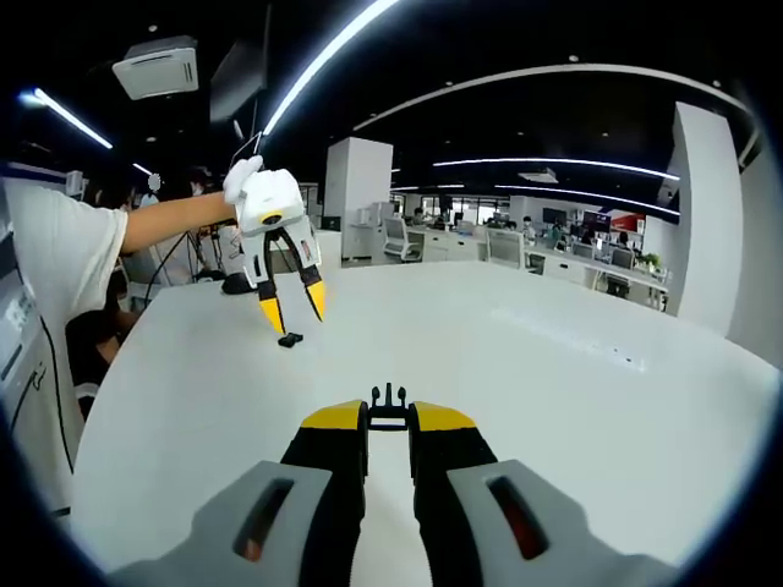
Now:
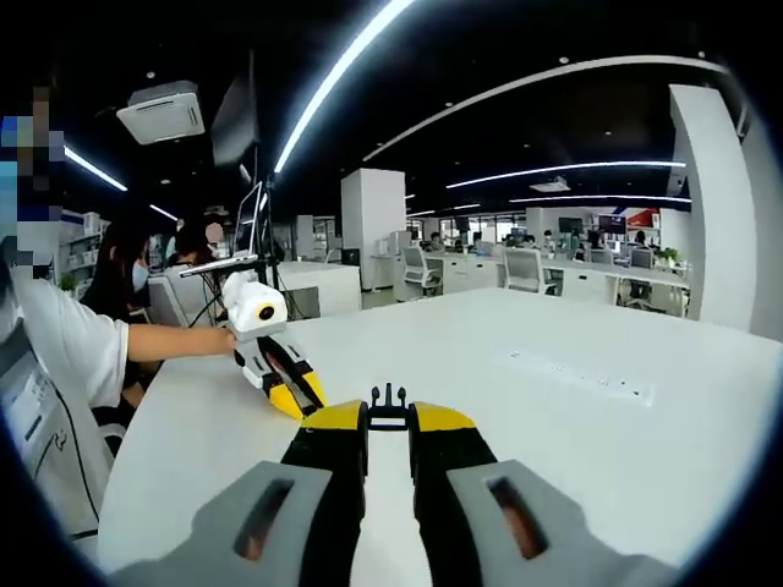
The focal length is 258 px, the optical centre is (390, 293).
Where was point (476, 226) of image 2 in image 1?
[458, 207]
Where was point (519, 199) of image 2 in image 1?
[505, 185]
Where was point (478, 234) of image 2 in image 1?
[460, 214]
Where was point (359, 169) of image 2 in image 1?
[348, 138]
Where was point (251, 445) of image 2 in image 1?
[248, 391]
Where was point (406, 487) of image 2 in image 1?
hidden
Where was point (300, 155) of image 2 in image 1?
[290, 119]
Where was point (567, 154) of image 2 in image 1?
[559, 148]
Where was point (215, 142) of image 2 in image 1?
[214, 94]
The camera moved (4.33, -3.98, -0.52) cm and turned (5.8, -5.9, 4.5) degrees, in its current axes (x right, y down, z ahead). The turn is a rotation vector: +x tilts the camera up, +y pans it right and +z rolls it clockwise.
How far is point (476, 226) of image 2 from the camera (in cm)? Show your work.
Match in image 1: (458, 207)
Lens distortion: small
With the camera's turn undone = (458, 207) rotated by (-5.8, 5.9, -4.5) degrees = (479, 227)
Shift in x = 479 - 476 = 3 px, too small to triangulate
Estimated depth ≈ 515.1 cm
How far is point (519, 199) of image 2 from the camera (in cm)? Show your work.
Match in image 1: (505, 185)
Lens distortion: too large to triangulate
Estimated depth ≈ 477.3 cm
